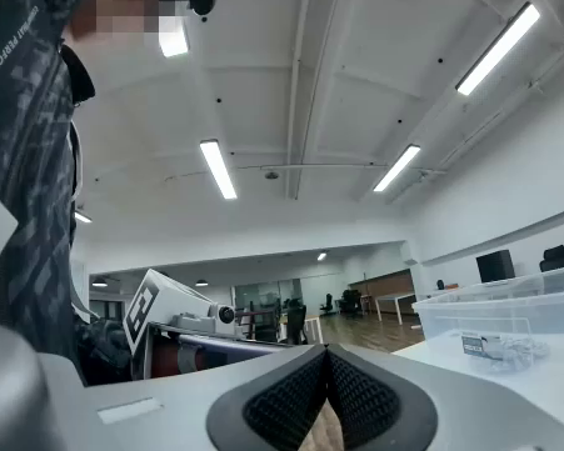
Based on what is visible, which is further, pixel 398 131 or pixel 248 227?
pixel 248 227

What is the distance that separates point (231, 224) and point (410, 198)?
4.260 meters

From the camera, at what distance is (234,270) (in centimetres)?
536.2

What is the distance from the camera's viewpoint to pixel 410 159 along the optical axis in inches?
88.14

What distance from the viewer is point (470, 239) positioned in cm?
229.1

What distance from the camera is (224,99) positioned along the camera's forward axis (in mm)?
2264

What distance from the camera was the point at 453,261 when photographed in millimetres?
2768

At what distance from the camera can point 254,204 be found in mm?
4240

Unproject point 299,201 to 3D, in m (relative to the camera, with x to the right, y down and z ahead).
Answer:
(0.387, -0.542, 4.297)

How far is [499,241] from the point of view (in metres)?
1.746

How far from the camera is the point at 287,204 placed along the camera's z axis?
4.266 m

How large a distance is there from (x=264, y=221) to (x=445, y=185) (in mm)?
3848

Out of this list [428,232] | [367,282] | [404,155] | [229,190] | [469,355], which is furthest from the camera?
[367,282]

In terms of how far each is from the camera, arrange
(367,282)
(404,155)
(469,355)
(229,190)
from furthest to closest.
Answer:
(367,282) > (229,190) > (404,155) > (469,355)

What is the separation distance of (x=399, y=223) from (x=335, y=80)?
3703 mm

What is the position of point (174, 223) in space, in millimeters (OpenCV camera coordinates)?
(-2341, -90, 4038)

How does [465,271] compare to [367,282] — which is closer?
[465,271]

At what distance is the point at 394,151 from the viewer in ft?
8.909

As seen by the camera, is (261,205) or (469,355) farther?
(261,205)

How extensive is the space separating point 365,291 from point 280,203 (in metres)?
3.539

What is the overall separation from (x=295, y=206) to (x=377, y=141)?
216.5cm

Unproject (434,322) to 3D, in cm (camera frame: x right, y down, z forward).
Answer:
(55.3, 35.9, 49.1)

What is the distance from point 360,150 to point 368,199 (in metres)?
1.714
